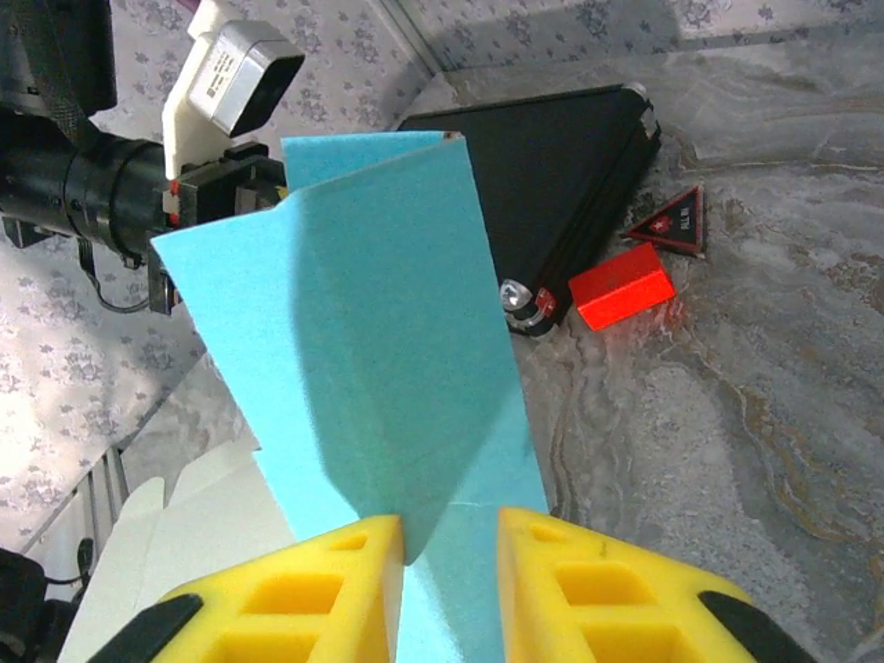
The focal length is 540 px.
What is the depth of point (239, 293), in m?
0.08
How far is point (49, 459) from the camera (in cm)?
71.0
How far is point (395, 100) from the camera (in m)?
0.81
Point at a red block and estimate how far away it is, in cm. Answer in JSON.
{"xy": [623, 287], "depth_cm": 35.1}
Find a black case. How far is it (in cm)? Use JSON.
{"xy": [567, 166], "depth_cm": 39.2}
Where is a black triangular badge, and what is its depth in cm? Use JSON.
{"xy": [676, 218], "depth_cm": 38.4}
